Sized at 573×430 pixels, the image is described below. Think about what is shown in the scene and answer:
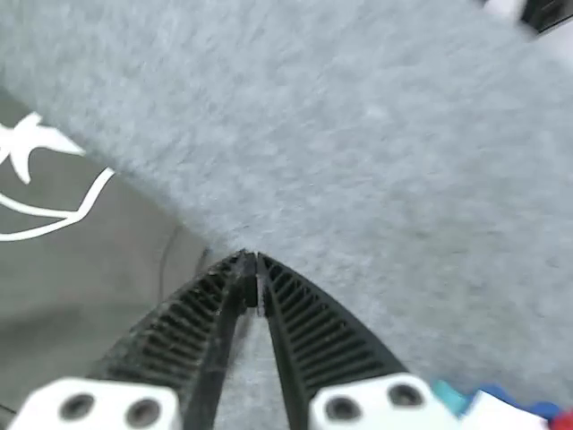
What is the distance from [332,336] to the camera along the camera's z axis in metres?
0.10

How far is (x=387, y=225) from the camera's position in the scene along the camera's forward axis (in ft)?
0.91

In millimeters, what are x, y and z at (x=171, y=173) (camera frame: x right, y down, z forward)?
(-68, -23, 251)

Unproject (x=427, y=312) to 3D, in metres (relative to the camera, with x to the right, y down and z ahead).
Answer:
(0.100, 0.070, 0.279)

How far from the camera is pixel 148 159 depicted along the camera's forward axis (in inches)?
9.78

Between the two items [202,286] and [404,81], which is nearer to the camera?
[202,286]

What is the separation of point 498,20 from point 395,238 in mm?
178

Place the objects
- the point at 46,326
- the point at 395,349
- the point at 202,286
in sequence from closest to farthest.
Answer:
the point at 202,286 < the point at 46,326 < the point at 395,349

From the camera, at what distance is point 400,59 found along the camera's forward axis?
0.28 metres

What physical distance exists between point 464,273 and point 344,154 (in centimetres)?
11.9

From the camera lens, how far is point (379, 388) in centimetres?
7.8

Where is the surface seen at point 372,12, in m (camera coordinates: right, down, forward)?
(0.062, -0.134, 0.279)

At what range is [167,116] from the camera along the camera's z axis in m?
0.25

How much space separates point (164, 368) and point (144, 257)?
170 mm

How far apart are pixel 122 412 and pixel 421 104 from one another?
269 mm

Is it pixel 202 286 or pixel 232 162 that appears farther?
pixel 232 162

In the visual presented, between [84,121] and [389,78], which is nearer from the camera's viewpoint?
[84,121]

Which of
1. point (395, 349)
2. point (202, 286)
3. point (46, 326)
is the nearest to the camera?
point (202, 286)

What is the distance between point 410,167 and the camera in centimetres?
28.0

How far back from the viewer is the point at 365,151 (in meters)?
0.28

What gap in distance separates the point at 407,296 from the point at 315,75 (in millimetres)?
160

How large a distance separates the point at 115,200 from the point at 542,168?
0.30m

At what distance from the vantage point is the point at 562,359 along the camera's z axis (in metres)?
0.30
